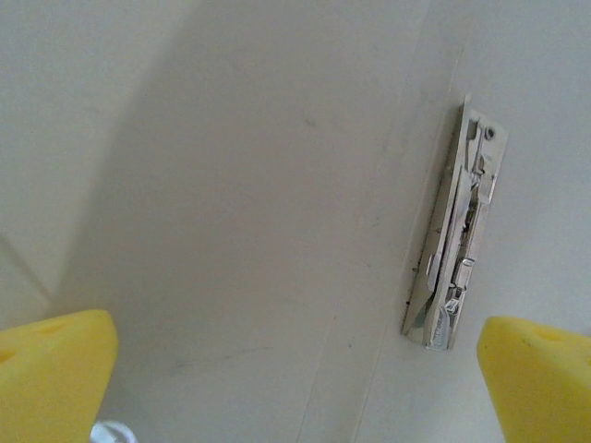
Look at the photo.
(1) Estimate depth: pixel column 459, row 172. Use cm.
Solution: 14.9 cm
(2) Is it more than 5.2 cm from the camera to pixel column 171, row 264? Reply YES or NO.
Solution: YES
(3) Is pixel column 154, row 362 nearer the camera than pixel column 47, row 328, or is it the reverse?
Solution: Pixel column 47, row 328
(4) Camera-to-pixel column 520, row 373 range (cm)?
Solution: 7.8 cm
